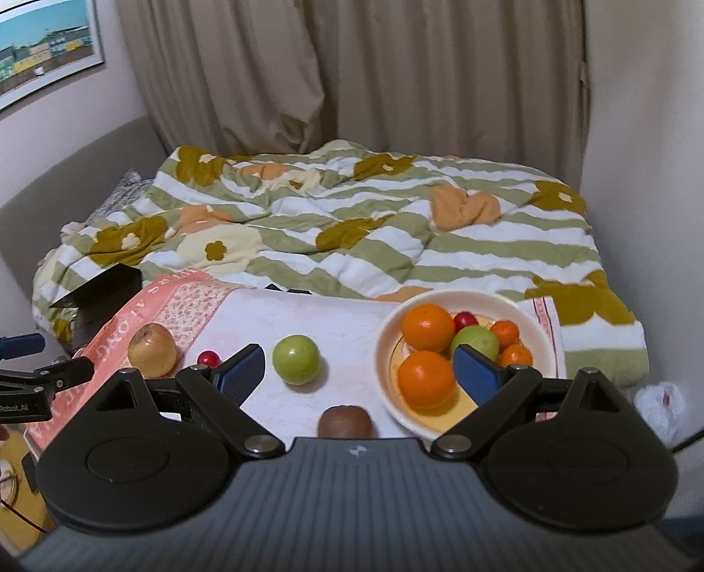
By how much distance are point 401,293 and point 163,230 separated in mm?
882

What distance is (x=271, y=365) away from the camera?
15.01 inches

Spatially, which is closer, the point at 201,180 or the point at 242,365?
the point at 242,365

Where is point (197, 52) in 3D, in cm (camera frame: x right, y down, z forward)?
(-77.8, -106.8, 120.5)

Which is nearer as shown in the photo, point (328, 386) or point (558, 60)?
point (328, 386)

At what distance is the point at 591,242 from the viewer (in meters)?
0.731

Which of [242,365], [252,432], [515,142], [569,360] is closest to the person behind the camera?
[252,432]

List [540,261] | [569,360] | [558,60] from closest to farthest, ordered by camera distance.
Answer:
[569,360] < [540,261] < [558,60]

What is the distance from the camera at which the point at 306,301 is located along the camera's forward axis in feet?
1.533

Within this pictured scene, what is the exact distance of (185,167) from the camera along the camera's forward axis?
1.157m

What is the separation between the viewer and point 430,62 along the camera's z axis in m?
1.128

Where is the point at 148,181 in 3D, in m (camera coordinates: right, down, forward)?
(-1.042, -0.445, 1.363)

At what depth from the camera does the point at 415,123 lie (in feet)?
4.401

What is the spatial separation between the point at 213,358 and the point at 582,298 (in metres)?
0.603

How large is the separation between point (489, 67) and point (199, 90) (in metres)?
1.345

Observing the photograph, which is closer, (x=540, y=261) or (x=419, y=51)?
(x=540, y=261)

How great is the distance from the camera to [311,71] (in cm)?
116.5

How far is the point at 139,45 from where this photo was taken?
1.160m

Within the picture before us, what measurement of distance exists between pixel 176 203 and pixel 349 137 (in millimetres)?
817

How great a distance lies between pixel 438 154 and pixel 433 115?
0.185 meters

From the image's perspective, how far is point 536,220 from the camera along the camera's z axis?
0.843 meters

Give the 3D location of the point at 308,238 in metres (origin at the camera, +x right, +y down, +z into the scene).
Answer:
(-0.130, -0.087, 0.892)

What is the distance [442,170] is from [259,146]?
873 millimetres
